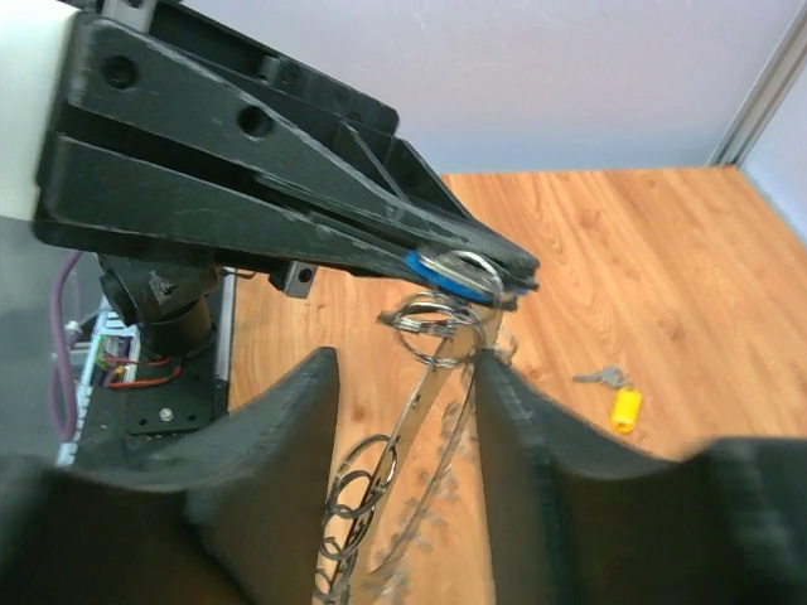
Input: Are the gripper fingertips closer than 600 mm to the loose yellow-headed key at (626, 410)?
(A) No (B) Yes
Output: (B)
